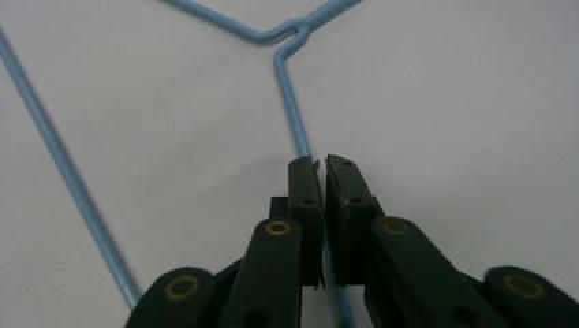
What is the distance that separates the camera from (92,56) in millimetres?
136

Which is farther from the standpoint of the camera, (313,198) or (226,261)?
(226,261)

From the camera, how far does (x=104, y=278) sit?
0.354 ft

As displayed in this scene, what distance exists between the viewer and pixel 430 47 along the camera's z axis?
12.6 cm

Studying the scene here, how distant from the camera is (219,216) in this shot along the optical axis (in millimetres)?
112

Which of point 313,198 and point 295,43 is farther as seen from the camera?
point 295,43

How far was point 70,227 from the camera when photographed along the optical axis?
0.374 ft

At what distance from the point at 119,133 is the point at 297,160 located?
82mm

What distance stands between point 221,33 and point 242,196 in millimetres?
76

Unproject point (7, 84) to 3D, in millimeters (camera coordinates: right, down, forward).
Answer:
(-128, -36, 134)

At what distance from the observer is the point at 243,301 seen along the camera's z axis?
0.05 m

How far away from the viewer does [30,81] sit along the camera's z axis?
0.438 ft

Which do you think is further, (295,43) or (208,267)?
(295,43)

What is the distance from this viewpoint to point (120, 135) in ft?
0.41

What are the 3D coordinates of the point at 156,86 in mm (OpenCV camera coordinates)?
(-58, -34, 129)

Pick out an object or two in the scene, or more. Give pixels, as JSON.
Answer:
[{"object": "hanger", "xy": [292, 103]}]

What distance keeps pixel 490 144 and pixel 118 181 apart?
0.15 m

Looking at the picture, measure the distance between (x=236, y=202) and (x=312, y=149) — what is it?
0.04 m
